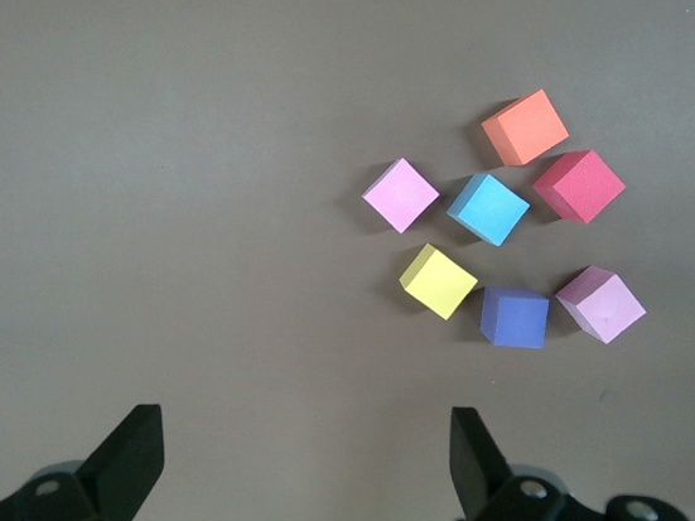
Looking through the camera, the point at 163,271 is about 62.7 centimeters away.
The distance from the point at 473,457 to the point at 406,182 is 45.2 centimeters.
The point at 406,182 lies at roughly 55.4 centimeters from the camera.
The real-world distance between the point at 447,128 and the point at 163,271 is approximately 40.4 centimeters.
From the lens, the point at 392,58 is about 59.1 centimeters away.
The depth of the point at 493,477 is 11.7 centimeters.
